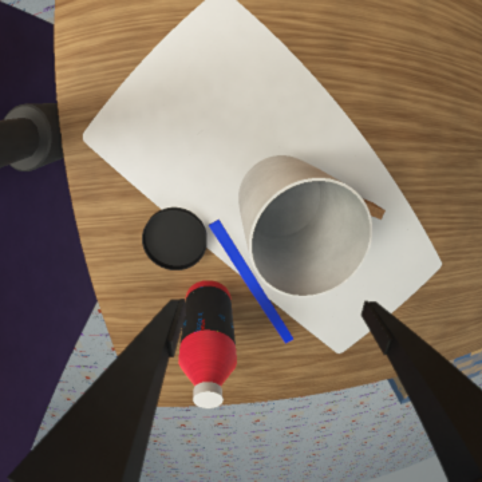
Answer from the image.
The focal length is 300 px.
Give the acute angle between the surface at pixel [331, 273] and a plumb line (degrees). 0
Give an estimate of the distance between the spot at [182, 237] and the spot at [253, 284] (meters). 0.123
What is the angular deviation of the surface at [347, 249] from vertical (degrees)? 0
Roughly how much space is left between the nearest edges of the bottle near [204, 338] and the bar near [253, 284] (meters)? 0.029
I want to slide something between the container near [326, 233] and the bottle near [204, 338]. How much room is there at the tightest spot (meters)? 0.093
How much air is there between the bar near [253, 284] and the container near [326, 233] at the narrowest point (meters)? 0.028
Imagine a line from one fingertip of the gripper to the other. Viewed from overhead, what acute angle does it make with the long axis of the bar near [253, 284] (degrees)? 59
